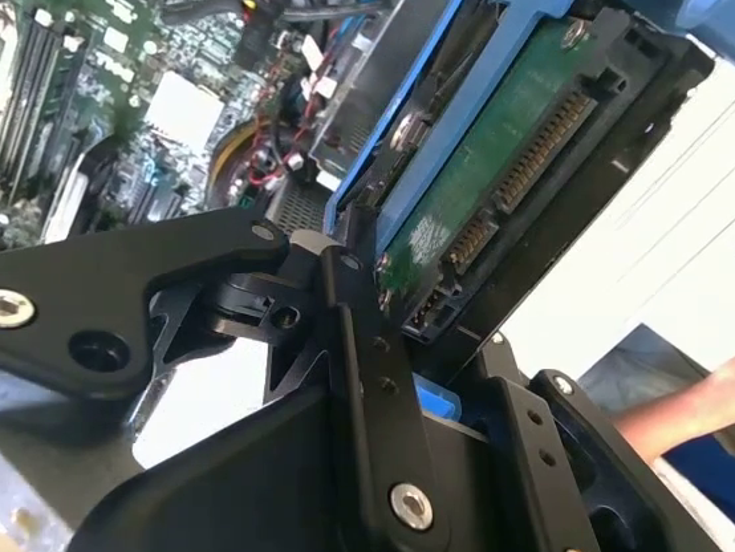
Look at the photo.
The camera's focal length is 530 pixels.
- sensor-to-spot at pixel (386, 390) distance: 9 cm.
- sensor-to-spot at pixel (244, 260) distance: 10 cm.
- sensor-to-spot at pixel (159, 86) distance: 39 cm.
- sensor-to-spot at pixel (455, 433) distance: 10 cm.
